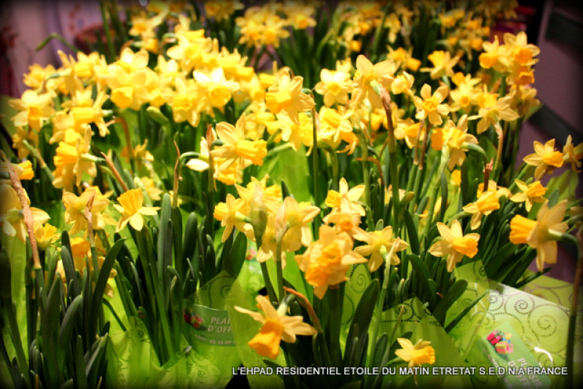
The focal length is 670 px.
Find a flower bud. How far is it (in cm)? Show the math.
Position in the image: (258, 212)
Opposite edges: (256, 183), (259, 236)
Size in pixels = sqrt((259 - 256)^2 + (236 - 183)^2) = 53 px
Actual size ≈ 3.6 cm
Distance = focal length * actual size / size in pixels = 670 * 3.6 / 53 = 45.5 cm
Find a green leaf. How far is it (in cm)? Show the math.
Position in the image: (103, 283)
Opposite edges: (90, 335), (119, 239)
Size in pixels = sqrt((119 - 90)^2 + (335 - 239)^2) = 100 px
Actual size ≈ 7.8 cm
Distance = focal length * actual size / size in pixels = 670 * 7.8 / 100 = 52.3 cm
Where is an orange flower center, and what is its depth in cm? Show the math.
Position in the image: (268, 339)
Opposite edges: (260, 355), (277, 320)
Size in pixels = sqrt((277 - 260)^2 + (355 - 320)^2) = 39 px
Actual size ≈ 2.5 cm
Distance = focal length * actual size / size in pixels = 670 * 2.5 / 39 = 42.9 cm
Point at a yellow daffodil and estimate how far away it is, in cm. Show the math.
Position in the image: (275, 327)
Opposite edges: (235, 308), (312, 334)
Size in pixels = sqrt((312 - 235)^2 + (334 - 308)^2) = 81 px
Actual size ≈ 5.4 cm
Distance = focal length * actual size / size in pixels = 670 * 5.4 / 81 = 44.7 cm
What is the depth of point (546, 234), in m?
0.450
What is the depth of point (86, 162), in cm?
61.0
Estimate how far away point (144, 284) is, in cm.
58.9
